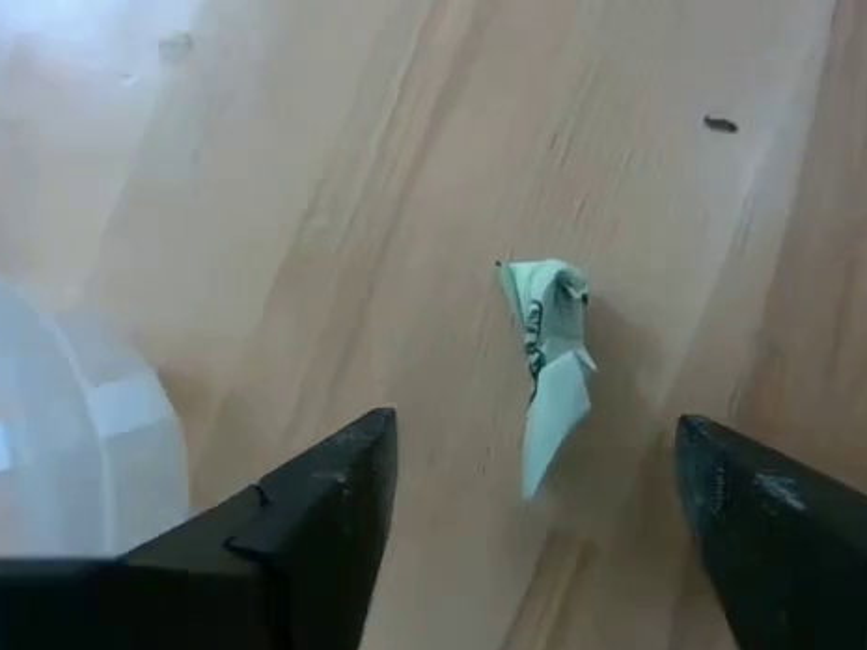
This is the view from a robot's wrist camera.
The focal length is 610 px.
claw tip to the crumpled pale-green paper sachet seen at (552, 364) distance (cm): 1.6
